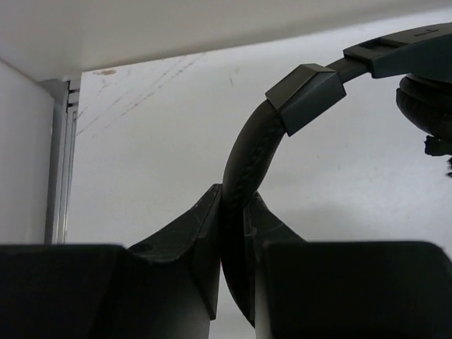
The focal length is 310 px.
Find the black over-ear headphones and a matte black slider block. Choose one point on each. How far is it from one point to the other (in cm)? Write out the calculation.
Black over-ear headphones: at (446, 95), depth ≈ 10.9 cm
Matte black slider block: at (312, 88), depth ≈ 9.7 cm
Difference across the image ≈ 5.1 cm
Depth difference = 10.9 − 9.7 = 1.2 cm
Distance = √(difference across the image² + depth difference²) = √(5.1² + 1.2²) = 5.2 cm
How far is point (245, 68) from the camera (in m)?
0.516
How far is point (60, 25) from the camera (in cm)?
46.1
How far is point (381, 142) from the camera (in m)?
0.448
